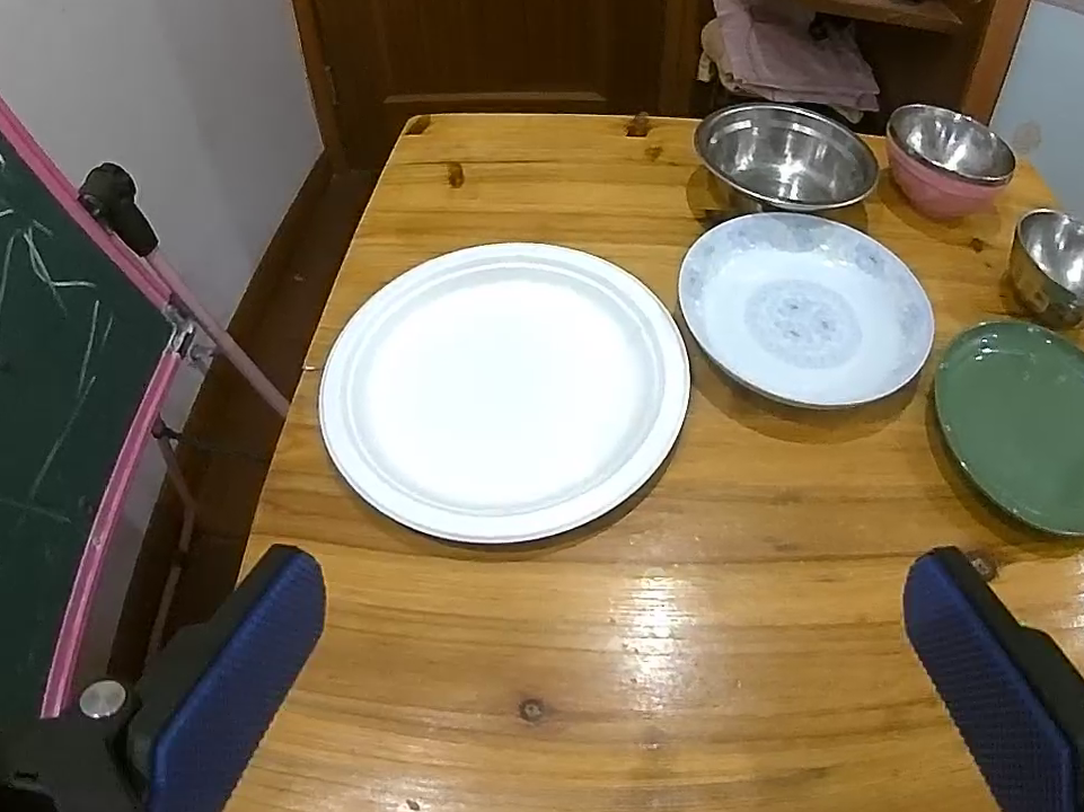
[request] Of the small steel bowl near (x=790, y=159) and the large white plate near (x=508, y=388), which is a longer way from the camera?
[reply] The small steel bowl
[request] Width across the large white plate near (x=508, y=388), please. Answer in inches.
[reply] Approx. 9.0 in
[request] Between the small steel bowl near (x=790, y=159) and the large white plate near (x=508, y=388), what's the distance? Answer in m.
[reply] Approx. 0.323 m
